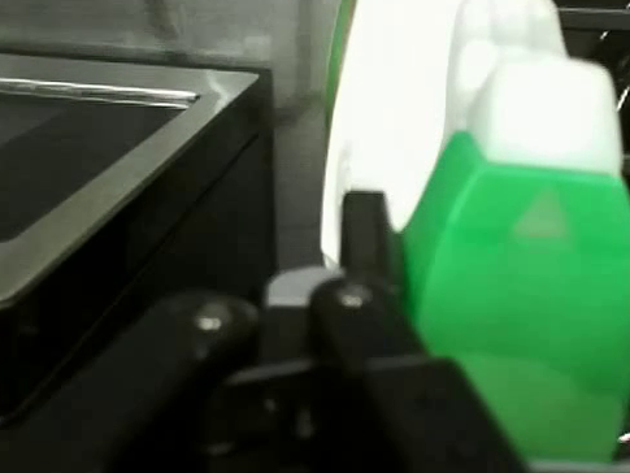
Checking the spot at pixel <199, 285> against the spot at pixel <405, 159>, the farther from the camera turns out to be the spot at pixel <199, 285>.
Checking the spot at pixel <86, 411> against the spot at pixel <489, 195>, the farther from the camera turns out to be the spot at pixel <489, 195>.
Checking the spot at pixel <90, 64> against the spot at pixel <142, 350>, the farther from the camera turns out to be the spot at pixel <90, 64>.
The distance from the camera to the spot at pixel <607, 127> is 13.2 cm.
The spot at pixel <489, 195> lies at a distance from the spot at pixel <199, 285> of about 25.9 cm.
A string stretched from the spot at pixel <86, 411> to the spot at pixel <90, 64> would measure 41.0 cm.
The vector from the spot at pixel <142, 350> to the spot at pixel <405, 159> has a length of 9.3 cm.
